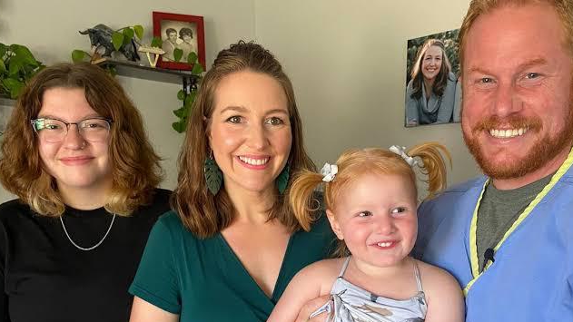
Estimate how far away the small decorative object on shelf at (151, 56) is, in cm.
296.6
